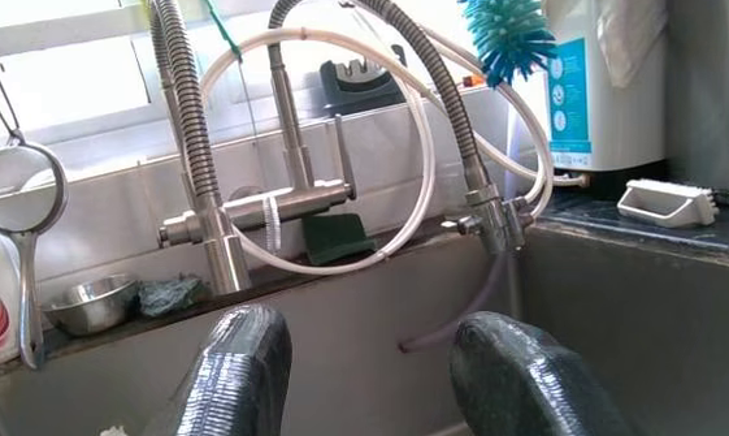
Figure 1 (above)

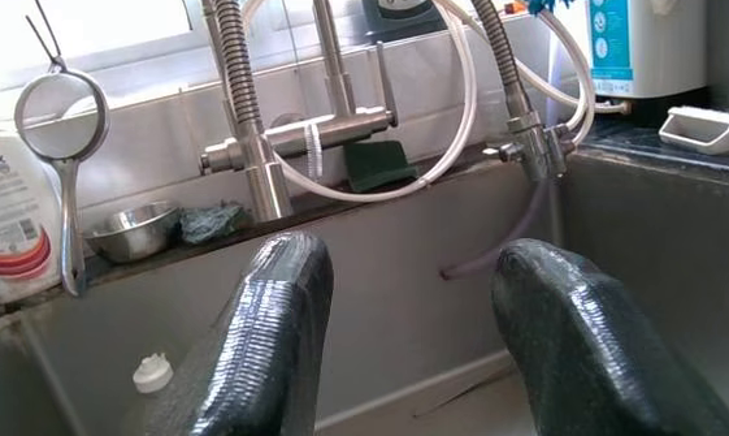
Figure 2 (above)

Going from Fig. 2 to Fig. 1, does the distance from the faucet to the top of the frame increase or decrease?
increase
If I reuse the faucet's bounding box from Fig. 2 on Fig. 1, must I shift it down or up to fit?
down
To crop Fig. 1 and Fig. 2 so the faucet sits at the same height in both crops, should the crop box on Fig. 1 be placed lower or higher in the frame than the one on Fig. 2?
lower
